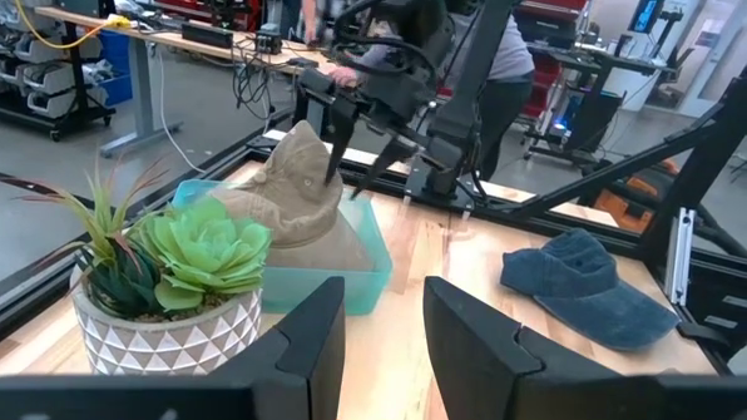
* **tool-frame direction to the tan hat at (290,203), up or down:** down
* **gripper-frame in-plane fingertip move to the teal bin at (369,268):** 1.1cm right, 14.8cm down
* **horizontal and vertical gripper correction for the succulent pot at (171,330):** 12.3cm left, 9.2cm down
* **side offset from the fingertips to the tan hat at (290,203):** 7.7cm left
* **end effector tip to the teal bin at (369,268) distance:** 35.6cm
